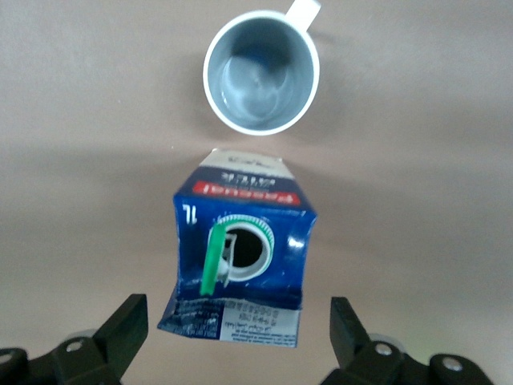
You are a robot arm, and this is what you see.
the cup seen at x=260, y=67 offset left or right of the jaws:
12 mm right
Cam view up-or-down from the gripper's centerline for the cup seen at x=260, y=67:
up
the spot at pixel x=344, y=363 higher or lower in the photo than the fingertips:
lower
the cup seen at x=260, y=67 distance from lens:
299 mm
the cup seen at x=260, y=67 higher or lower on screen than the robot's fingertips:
higher
